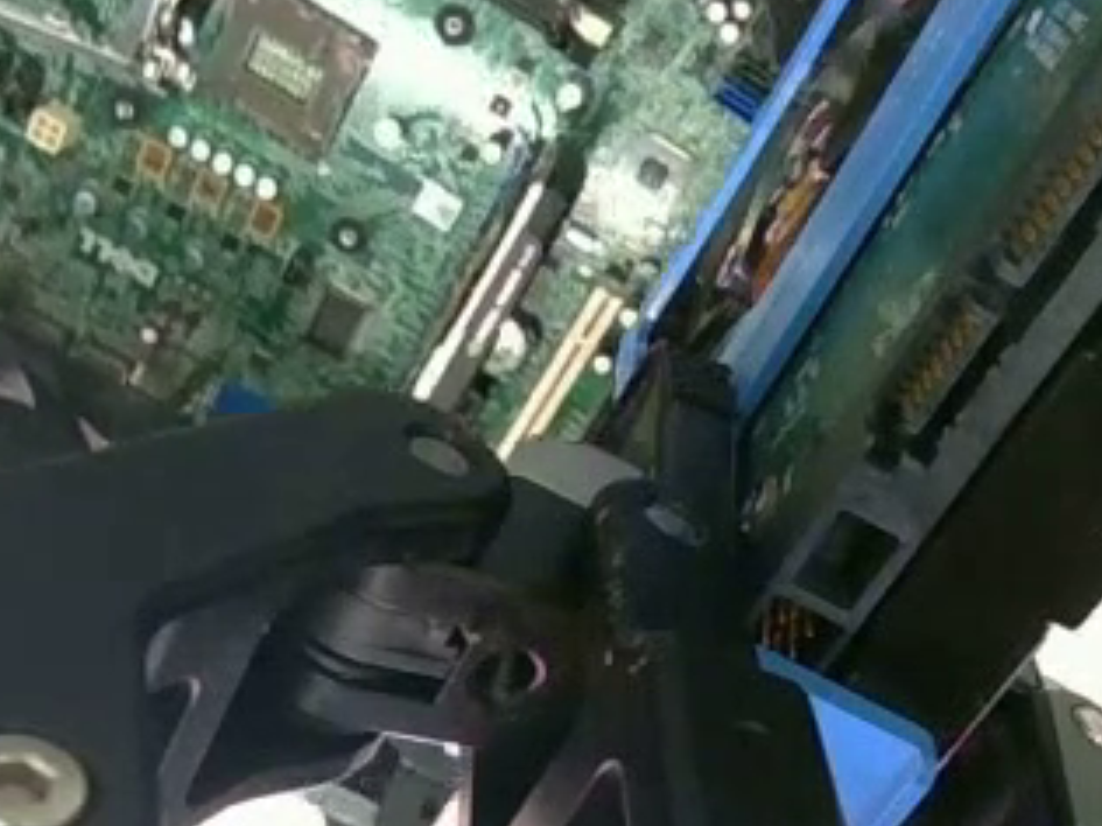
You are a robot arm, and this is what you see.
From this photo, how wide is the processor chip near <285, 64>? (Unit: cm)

4.1 centimeters

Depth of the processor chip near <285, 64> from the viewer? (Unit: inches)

16.1 inches

